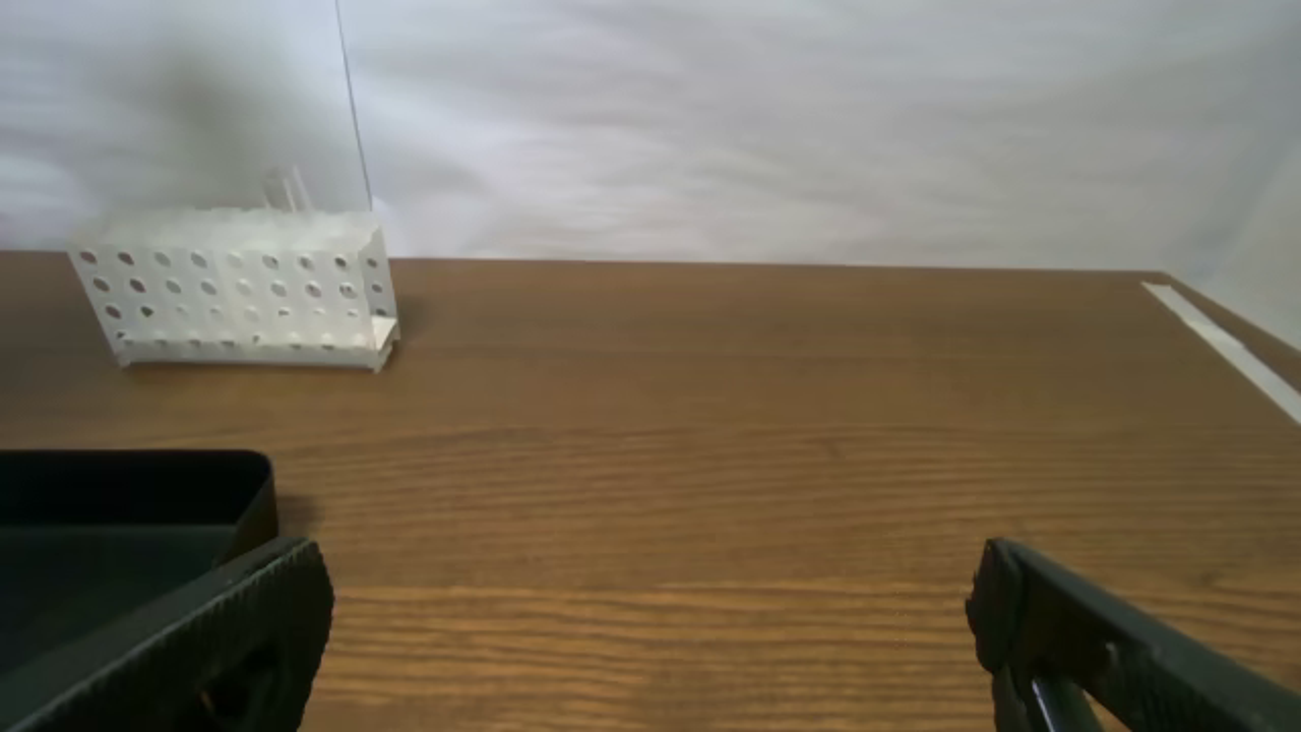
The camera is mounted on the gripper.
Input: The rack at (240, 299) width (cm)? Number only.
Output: 10.3
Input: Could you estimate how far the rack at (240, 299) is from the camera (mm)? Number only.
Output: 432
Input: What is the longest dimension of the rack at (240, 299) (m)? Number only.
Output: 0.193
